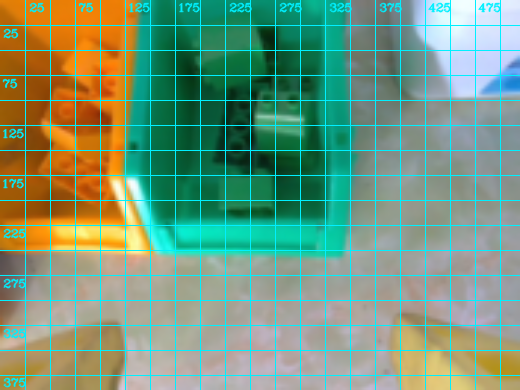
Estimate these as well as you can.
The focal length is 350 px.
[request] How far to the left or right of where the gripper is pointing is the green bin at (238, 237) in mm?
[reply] left 9 mm
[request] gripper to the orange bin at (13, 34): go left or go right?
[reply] left
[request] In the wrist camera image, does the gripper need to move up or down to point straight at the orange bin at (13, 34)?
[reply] up
